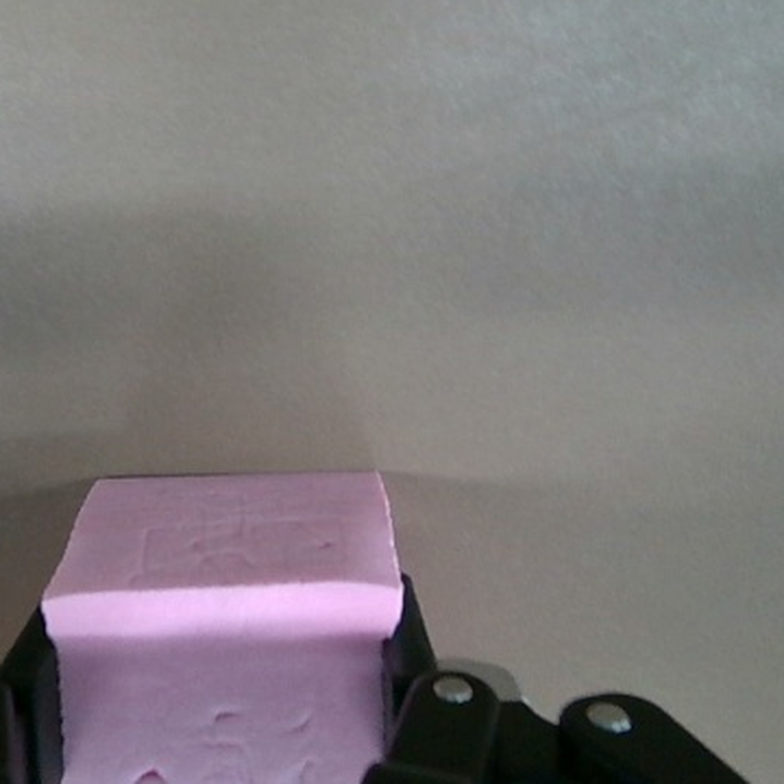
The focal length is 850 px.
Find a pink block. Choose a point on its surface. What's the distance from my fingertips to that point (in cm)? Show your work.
Where the fingertips would meet: at (230, 615), depth ≈ 16.4 cm
Pink block: at (221, 608), depth ≈ 13.0 cm
Ahead = object depth − fingertip depth = 13.0 − 16.4 = -3.4 cm
Right of the fingertips ≈ 0.1 cm
Down from the fingertips ≈ -1.3 cm
Straight-line distance = √(ahead² + right² + down²) = √((-3.4)² + 0.1² + (-1.3)²) = 3.6 cm
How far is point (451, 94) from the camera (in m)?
0.172
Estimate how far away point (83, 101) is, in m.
0.173
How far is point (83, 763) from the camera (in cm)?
12.8
